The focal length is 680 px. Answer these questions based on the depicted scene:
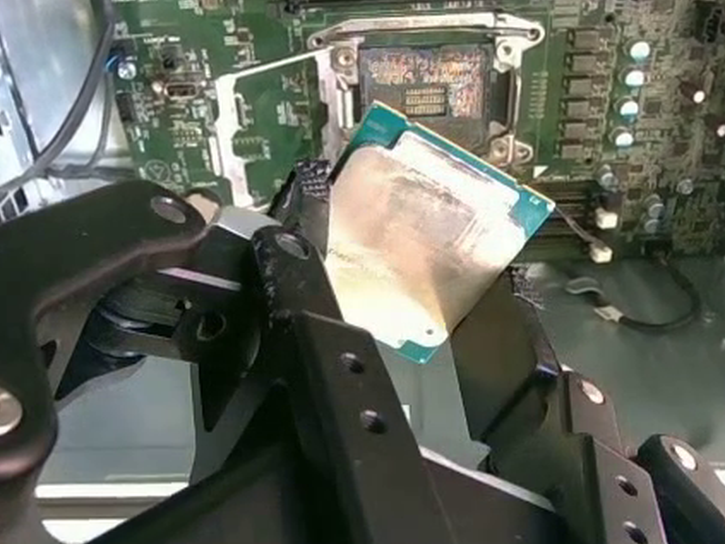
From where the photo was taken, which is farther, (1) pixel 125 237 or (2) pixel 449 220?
(2) pixel 449 220

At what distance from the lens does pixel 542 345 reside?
0.13 m

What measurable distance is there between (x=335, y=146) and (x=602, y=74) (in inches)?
4.89

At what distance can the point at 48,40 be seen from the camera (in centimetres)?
31.5

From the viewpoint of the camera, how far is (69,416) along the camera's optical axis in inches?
11.09

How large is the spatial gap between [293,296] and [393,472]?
35mm

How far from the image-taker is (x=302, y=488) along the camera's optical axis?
0.07m

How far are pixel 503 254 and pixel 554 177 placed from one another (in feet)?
0.67

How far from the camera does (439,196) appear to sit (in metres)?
0.14

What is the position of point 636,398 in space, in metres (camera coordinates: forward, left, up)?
(0.282, -0.115, -0.053)

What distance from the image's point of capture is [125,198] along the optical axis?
100 millimetres

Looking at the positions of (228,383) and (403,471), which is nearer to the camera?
(403,471)

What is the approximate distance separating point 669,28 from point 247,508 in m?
0.30

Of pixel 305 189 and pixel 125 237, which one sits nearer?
pixel 125 237

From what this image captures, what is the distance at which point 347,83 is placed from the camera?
0.31 m

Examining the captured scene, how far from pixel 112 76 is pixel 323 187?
0.22m

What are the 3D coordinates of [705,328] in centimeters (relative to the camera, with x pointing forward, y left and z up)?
(31.2, -15.8, -2.6)

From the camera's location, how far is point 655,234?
0.35 metres

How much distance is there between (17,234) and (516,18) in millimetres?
257

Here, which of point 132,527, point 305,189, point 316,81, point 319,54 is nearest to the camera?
point 132,527

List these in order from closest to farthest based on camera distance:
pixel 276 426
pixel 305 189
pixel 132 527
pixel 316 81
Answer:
pixel 132 527 → pixel 276 426 → pixel 305 189 → pixel 316 81

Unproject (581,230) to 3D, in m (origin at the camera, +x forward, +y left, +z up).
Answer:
(0.343, -0.110, 0.021)

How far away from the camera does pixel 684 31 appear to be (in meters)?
0.29
